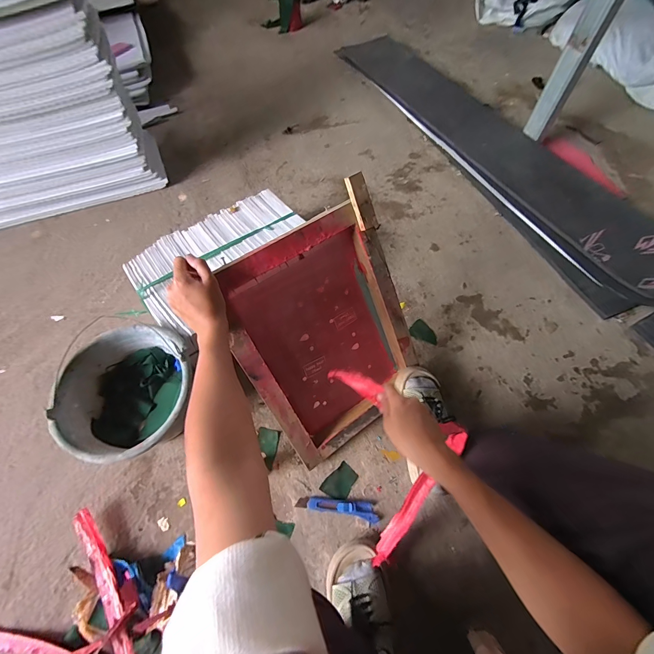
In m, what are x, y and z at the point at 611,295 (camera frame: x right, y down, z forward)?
(0.700, -0.079, 0.767)

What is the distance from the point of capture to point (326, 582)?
0.535 metres

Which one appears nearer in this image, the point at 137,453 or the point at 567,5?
the point at 137,453

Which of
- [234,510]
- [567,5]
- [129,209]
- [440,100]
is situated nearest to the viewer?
[234,510]

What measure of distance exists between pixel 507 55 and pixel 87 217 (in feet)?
6.478

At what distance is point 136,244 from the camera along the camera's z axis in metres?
0.940

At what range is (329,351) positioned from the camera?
607 millimetres

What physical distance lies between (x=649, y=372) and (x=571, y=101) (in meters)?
1.363

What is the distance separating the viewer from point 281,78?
142.7 centimetres

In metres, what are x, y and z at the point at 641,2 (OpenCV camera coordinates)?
(1.300, -1.341, 1.288)

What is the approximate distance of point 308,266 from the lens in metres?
0.545

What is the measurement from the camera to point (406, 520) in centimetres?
52.5

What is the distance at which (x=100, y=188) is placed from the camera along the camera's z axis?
3.296 feet

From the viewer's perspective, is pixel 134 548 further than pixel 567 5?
No

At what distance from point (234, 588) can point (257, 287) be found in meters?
0.398

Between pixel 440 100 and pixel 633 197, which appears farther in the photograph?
pixel 440 100

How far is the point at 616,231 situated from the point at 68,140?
156.0cm

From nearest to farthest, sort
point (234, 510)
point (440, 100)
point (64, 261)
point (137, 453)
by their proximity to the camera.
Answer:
point (234, 510) < point (137, 453) < point (64, 261) < point (440, 100)

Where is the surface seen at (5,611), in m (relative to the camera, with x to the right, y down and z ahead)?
(-0.548, 0.485, 0.533)

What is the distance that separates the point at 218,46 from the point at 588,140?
68.76 inches

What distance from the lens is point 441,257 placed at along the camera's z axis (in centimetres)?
88.3

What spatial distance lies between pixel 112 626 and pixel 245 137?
1.416 m

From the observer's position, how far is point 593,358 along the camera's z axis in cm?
74.0
